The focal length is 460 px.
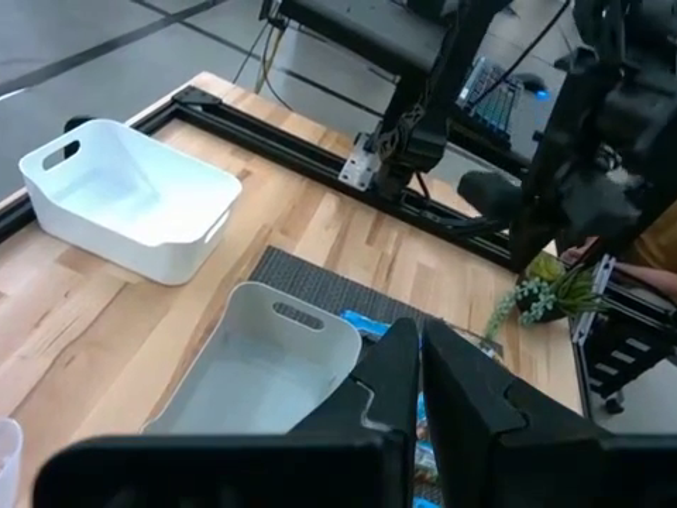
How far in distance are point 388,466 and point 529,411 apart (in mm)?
34

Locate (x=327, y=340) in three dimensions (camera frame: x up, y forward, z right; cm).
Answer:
(-11.9, 62.8, -1.3)

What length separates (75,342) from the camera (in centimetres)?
56.6

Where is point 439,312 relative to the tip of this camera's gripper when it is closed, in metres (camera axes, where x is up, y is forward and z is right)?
(-0.089, 0.736, 0.170)

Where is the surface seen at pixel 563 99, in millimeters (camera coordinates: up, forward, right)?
(137, 389, 199)

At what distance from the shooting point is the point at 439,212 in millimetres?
1072

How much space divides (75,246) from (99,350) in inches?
7.14

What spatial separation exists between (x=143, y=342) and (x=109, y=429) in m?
0.12

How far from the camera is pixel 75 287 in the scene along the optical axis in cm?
62.3

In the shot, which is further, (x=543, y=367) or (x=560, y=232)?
(x=543, y=367)

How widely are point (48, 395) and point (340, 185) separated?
671 mm

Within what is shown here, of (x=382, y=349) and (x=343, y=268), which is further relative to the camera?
(x=343, y=268)

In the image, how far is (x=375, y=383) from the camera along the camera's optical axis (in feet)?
0.24

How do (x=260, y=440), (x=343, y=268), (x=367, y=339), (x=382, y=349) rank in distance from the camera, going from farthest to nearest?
(x=343, y=268) > (x=367, y=339) > (x=382, y=349) > (x=260, y=440)

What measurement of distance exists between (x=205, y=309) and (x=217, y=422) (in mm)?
172

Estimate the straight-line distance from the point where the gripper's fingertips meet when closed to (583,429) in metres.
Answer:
0.05

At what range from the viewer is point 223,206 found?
2.307ft

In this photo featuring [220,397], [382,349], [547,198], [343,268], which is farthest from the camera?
[343,268]

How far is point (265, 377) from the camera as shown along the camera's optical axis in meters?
0.62

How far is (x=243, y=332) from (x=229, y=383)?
0.08 metres

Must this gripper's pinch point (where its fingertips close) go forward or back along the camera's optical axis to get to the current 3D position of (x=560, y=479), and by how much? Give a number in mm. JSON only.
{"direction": "back", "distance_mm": 68}

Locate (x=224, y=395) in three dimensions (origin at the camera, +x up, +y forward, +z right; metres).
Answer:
(-0.178, 0.584, -0.141)

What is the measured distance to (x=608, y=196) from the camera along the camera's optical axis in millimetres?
378

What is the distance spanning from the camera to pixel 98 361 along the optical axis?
1.829 feet

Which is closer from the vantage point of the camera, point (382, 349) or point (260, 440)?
point (260, 440)

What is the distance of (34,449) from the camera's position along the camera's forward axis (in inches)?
18.38

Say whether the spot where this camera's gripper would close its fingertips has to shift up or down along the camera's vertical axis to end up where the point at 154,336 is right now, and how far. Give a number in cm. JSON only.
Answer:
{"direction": "down", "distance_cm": 8.6}
